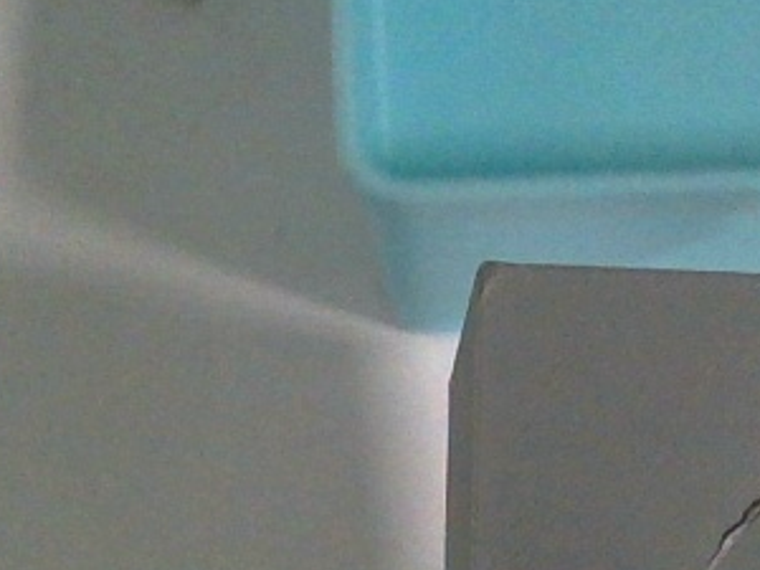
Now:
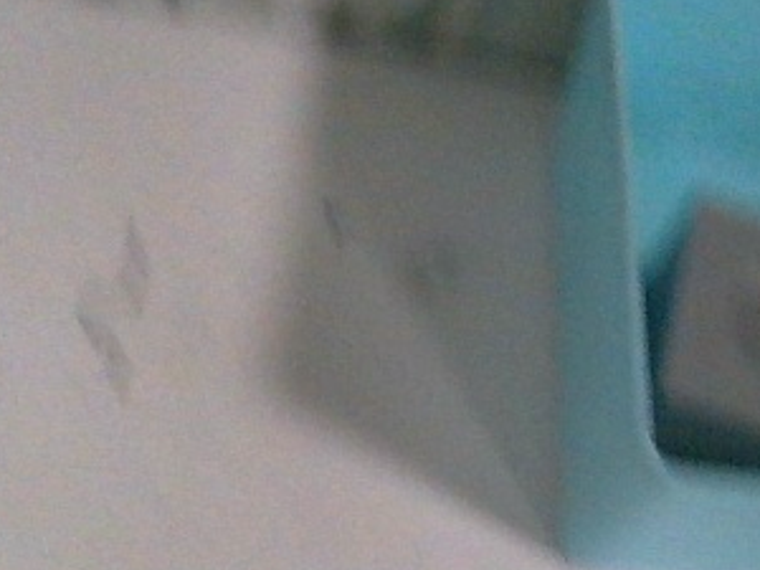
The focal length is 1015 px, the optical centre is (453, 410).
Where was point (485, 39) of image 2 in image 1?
out of view
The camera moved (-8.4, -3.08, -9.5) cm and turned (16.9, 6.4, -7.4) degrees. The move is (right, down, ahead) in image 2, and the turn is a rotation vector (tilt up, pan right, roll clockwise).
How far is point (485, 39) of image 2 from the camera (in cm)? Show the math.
In image 1: out of view, so can't triangulate
Depth ≈ 43.4 cm
